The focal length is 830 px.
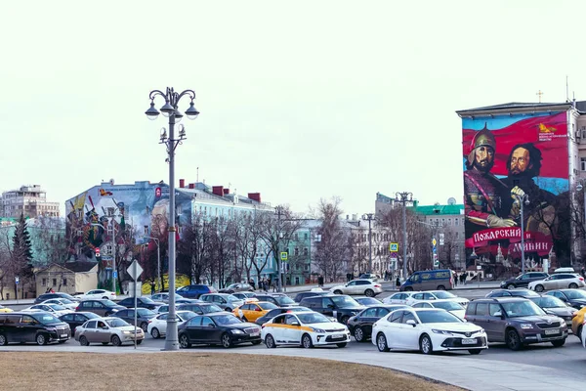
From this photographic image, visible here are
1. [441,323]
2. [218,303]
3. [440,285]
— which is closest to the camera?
[441,323]

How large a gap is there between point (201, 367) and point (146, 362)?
2201 millimetres

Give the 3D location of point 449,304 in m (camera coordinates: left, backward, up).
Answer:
(-6.30, -33.56, -4.38)

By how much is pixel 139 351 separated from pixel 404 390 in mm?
15927

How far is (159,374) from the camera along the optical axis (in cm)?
1845

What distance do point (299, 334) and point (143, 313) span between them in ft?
48.2

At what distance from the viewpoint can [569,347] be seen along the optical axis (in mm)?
25484

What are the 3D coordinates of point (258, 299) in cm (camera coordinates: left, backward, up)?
(202, -4862, -606)

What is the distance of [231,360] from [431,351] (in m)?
6.05

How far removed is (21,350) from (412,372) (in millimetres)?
18562

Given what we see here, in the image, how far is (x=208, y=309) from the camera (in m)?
40.9

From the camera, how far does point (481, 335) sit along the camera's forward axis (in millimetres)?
23984

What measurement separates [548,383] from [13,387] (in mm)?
10751

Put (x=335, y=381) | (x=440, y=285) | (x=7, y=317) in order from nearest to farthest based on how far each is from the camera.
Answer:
(x=335, y=381)
(x=7, y=317)
(x=440, y=285)

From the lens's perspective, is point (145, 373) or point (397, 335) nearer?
point (145, 373)

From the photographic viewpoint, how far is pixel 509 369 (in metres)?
19.4

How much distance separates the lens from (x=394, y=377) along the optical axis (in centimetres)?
1708

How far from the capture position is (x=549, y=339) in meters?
25.2

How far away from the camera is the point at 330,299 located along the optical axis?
3856cm

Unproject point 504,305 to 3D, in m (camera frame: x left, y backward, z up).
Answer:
(-6.63, -26.16, -3.44)

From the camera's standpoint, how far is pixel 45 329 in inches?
1411

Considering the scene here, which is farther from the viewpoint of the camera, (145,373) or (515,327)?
(515,327)
